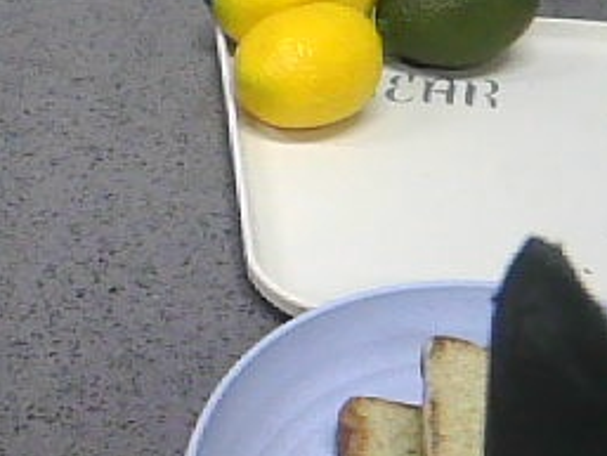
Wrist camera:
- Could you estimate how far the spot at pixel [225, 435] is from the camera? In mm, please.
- 348 mm
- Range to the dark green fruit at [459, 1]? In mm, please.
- 581 mm
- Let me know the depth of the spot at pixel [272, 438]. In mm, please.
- 365 mm
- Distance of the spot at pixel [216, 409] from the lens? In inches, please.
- 13.6 in
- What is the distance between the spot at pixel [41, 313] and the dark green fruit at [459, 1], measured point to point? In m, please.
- 0.279 m
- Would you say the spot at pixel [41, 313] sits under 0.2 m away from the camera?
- no
